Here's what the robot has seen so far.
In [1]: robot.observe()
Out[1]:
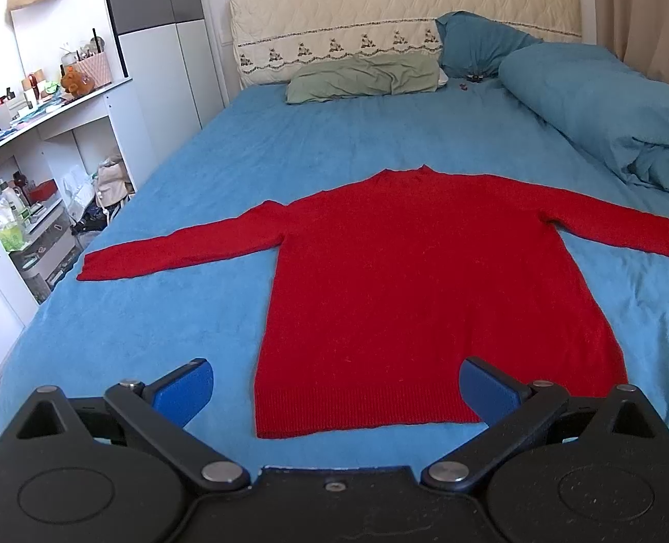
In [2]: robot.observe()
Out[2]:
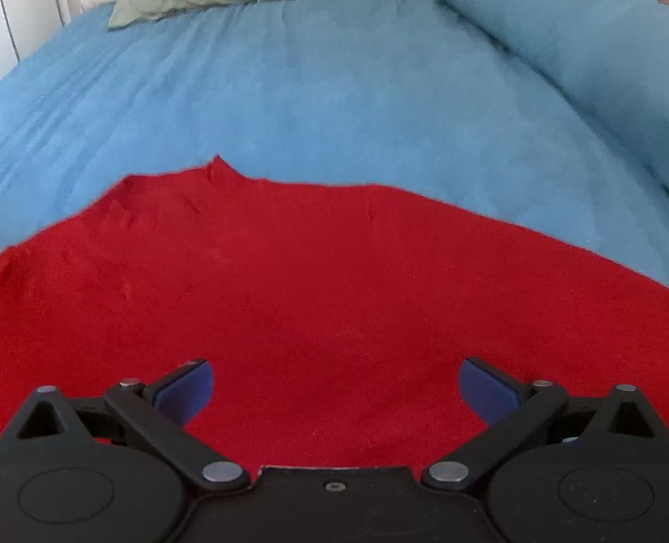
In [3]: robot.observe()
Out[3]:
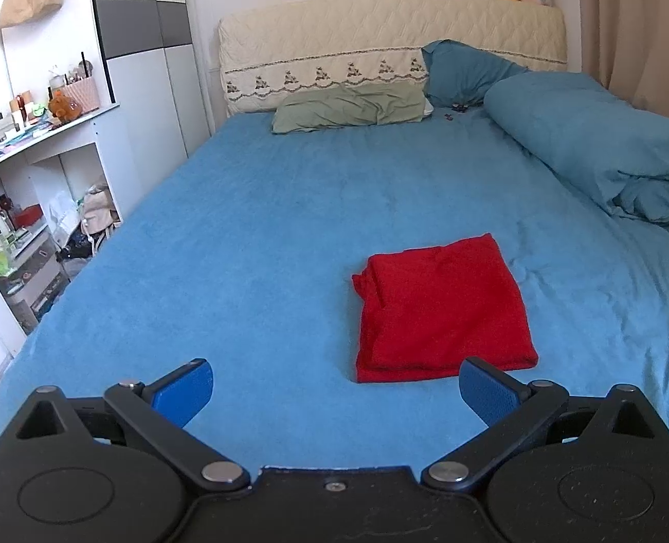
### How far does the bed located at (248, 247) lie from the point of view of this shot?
It's 75.8 centimetres away.

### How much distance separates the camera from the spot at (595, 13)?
Close to 106.8 centimetres.

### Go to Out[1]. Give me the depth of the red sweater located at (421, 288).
That's 50.2 centimetres.

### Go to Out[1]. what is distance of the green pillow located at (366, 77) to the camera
142.6 centimetres or so.

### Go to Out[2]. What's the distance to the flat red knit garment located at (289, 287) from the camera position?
The depth is 24.3 centimetres.

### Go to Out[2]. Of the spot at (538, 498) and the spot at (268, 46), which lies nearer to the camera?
The spot at (538, 498), it seems.

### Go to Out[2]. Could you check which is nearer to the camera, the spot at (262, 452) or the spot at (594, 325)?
The spot at (262, 452) sits closer.

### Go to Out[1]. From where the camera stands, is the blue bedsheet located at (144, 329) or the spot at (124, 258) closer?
The blue bedsheet located at (144, 329) is in front.

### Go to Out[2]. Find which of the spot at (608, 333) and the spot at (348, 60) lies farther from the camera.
It's the spot at (348, 60).

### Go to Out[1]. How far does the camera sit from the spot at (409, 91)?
Estimated at 140.8 centimetres.

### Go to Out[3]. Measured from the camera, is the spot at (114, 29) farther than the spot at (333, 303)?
yes

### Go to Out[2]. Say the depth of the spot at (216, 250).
The spot at (216, 250) sits about 26.5 centimetres away.

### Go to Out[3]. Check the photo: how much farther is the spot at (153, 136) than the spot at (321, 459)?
I'd say 101.9 centimetres.

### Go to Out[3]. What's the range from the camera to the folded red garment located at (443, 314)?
Roughly 51.5 centimetres from the viewpoint.

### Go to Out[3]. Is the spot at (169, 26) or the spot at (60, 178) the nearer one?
The spot at (60, 178) is closer.

